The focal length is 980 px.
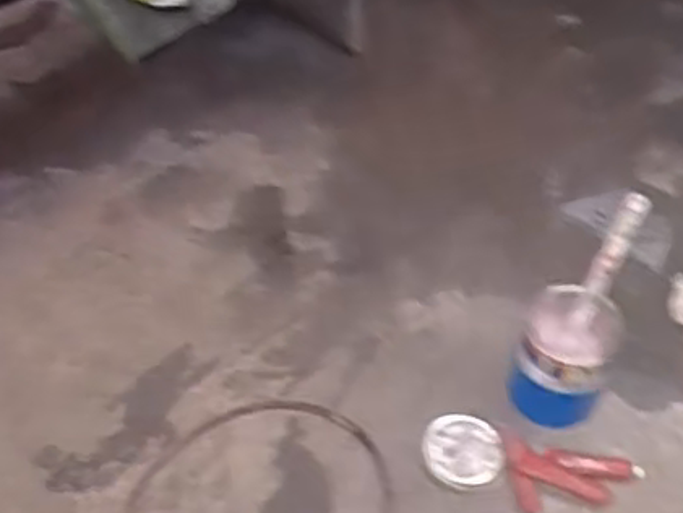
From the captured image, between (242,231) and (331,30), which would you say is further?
(331,30)

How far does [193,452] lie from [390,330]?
401mm

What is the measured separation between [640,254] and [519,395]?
1.370 feet

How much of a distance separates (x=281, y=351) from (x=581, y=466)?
522 mm

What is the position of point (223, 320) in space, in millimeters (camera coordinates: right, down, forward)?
(-201, 109, 1663)

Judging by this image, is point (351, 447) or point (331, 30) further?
point (331, 30)

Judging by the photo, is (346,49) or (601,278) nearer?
(601,278)

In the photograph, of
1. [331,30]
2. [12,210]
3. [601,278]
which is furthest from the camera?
[331,30]

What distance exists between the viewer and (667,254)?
1803 millimetres

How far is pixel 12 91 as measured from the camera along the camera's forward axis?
1.850 meters

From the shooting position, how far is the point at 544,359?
1.541m

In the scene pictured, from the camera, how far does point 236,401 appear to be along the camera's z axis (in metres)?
1.572

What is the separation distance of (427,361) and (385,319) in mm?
110

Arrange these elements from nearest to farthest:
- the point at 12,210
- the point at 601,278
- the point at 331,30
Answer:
1. the point at 601,278
2. the point at 12,210
3. the point at 331,30

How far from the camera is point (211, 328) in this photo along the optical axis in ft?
5.408

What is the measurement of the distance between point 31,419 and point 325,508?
478mm

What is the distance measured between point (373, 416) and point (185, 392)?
0.306 metres

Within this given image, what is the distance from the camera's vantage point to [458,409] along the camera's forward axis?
1.586 meters

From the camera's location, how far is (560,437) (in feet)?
5.114

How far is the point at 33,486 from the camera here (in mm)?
1470

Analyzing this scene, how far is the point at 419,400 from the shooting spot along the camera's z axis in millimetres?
1602

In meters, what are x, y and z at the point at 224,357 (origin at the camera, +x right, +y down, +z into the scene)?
(-0.195, 0.170, 1.631)

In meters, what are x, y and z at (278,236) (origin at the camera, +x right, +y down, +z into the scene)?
(-0.115, -0.037, 1.782)
